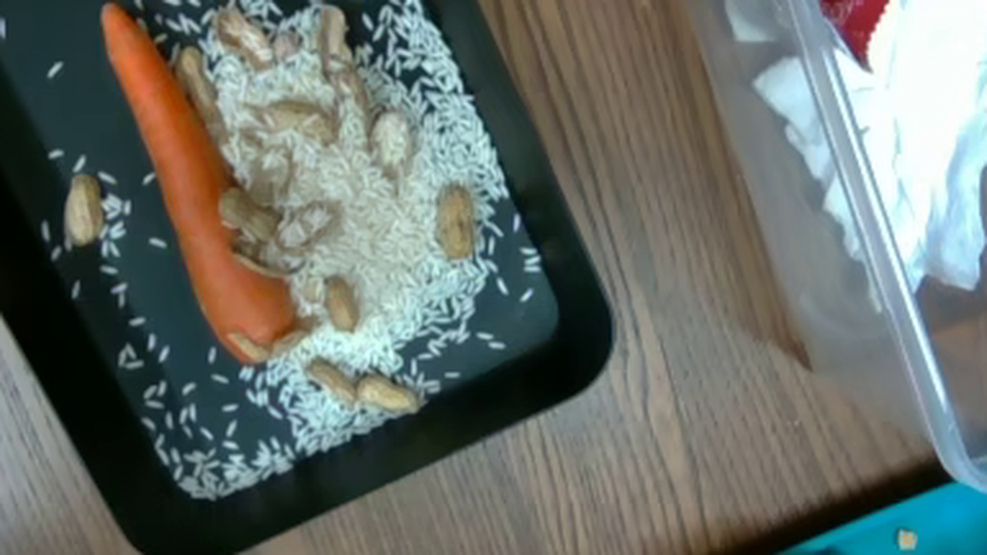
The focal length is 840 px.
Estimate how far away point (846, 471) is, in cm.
34.4
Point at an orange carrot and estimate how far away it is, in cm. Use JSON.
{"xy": [245, 304], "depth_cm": 30.4}
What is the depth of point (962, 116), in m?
0.293
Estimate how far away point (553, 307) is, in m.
0.326
